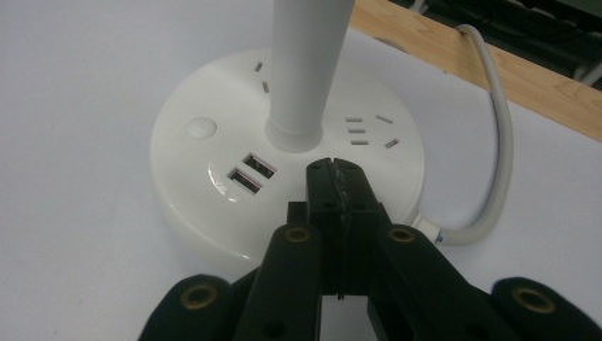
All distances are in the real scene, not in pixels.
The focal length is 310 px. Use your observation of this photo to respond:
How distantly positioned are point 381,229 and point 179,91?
0.107 meters

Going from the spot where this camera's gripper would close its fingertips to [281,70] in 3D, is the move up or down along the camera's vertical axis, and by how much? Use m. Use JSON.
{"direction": "up", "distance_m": 0.040}

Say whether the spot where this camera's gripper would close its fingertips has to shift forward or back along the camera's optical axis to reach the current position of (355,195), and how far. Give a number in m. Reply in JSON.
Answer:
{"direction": "back", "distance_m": 0.028}

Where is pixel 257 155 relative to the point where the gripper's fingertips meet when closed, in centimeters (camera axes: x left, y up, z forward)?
(2.6, 1.4, 0.9)

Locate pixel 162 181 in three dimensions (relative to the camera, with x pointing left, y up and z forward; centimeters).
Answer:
(5.0, -0.4, 11.2)

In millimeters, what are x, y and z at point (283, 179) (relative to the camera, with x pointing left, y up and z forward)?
(6, -3, 117)

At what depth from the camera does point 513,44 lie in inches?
59.67

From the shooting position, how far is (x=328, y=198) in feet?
0.274

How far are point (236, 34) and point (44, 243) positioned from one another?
16.0 centimetres

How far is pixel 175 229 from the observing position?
11.0cm

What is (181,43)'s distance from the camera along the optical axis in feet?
0.646

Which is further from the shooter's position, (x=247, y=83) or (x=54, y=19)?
(x=54, y=19)

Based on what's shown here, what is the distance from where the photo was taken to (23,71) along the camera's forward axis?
169mm

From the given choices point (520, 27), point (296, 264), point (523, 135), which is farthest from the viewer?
point (520, 27)

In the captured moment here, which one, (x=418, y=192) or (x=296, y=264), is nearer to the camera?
(x=296, y=264)

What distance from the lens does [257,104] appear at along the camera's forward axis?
136 millimetres

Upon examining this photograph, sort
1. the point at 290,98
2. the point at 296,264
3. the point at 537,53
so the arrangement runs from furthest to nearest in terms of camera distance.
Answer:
the point at 537,53 > the point at 290,98 > the point at 296,264

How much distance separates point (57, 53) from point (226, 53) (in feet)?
0.318

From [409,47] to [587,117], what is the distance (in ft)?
0.477

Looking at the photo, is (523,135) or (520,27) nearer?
(523,135)

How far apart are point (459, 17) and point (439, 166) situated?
5.888ft

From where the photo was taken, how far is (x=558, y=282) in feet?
0.465

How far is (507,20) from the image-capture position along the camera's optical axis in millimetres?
1632

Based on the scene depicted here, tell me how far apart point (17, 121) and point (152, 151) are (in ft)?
0.299

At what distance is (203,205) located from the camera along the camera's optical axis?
0.355ft

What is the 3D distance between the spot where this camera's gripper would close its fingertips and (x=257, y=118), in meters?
0.045

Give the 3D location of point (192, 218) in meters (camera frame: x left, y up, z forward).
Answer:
(0.037, -0.016, 0.105)
